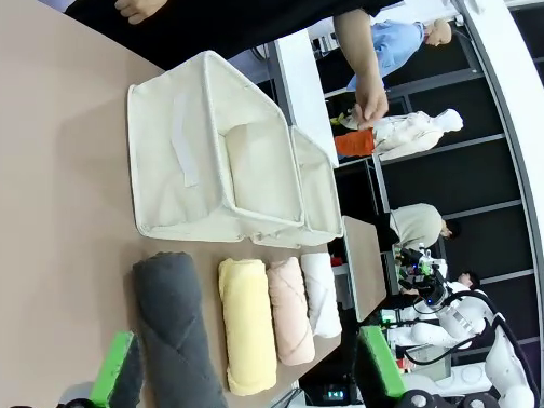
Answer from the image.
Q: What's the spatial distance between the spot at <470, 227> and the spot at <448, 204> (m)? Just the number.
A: 0.37
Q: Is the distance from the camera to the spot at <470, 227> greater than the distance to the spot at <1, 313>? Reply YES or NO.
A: YES
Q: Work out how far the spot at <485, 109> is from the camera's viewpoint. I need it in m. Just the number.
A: 4.18
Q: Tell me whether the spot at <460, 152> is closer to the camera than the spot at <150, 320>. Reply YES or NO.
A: NO
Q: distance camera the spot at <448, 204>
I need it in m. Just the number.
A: 4.29
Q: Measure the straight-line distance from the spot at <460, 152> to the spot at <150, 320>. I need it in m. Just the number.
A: 4.61
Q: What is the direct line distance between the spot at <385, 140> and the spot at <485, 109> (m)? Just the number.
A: 1.76
